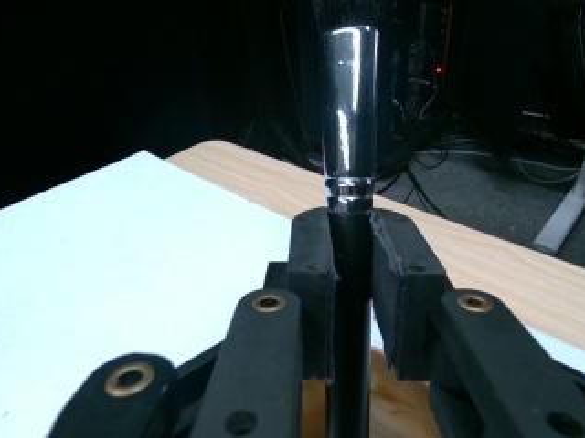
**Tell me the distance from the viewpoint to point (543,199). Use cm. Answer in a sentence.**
In camera coordinates, point (543,199) has a depth of 143.8 cm.

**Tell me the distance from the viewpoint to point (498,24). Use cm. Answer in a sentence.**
In camera coordinates, point (498,24) has a depth of 153.6 cm.

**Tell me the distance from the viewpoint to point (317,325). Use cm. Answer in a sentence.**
In camera coordinates, point (317,325) has a depth of 7.3 cm.

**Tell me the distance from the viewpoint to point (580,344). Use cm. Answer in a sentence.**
In camera coordinates, point (580,344) has a depth of 24.0 cm.

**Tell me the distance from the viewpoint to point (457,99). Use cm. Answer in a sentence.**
In camera coordinates, point (457,99) has a depth of 181.8 cm.

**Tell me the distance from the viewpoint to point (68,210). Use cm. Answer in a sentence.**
In camera coordinates, point (68,210) has a depth of 40.6 cm.

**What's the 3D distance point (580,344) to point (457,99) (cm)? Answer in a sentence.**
The distance of point (580,344) from point (457,99) is about 180.5 cm.

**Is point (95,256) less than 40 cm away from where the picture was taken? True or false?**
true

